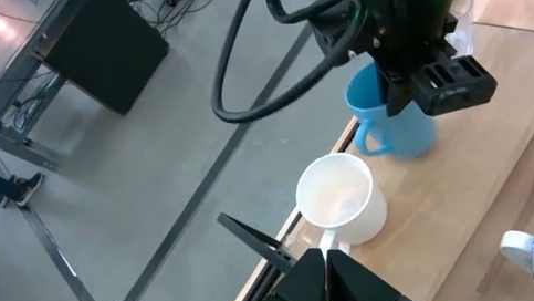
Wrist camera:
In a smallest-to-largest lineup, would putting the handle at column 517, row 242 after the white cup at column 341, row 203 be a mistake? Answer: Yes
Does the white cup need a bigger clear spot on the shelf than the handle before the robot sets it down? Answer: Yes
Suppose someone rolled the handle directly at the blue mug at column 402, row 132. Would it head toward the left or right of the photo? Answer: Left
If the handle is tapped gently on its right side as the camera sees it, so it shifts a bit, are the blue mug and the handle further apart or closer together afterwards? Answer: Closer together
